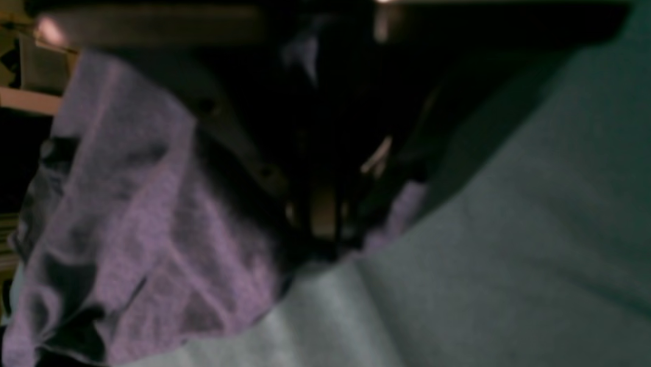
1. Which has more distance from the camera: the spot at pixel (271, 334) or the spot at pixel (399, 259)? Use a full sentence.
Of the spot at pixel (399, 259) and the spot at pixel (271, 334), the one with the larger depth is the spot at pixel (271, 334).
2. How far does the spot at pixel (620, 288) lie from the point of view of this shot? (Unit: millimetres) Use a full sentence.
The distance between the lens and the spot at pixel (620, 288) is 70 mm.
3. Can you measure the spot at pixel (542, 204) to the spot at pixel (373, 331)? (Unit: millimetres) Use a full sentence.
The distance separating the spot at pixel (542, 204) and the spot at pixel (373, 331) is roughly 65 mm.
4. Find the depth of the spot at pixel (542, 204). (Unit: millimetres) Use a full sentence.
The distance from the camera to the spot at pixel (542, 204) is 80 mm.
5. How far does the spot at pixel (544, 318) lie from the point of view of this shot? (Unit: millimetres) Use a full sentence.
The spot at pixel (544, 318) appears at a camera distance of 78 mm.
